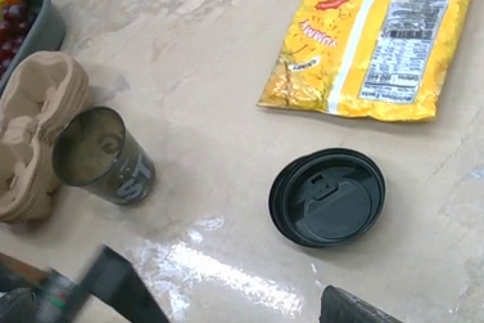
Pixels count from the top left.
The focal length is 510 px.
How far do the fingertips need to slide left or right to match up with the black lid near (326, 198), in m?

Right 0.131 m

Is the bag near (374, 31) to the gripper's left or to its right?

Right

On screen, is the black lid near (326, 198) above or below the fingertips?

Above

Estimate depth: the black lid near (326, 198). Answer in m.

0.450 m

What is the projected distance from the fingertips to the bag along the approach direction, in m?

0.376 m

